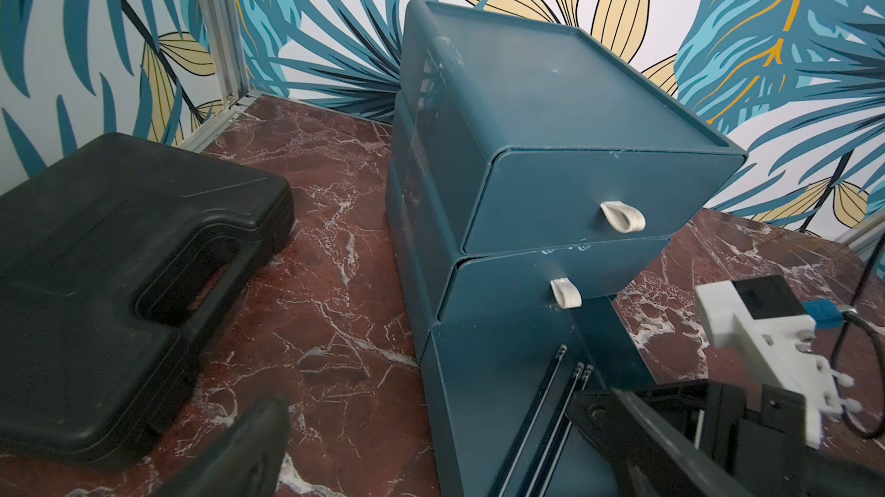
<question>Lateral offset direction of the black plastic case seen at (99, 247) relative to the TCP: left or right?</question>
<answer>left</answer>
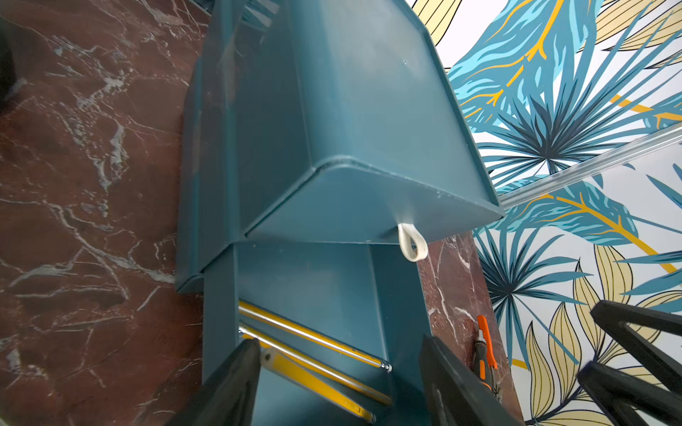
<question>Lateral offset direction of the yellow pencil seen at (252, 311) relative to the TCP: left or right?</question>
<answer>left</answer>
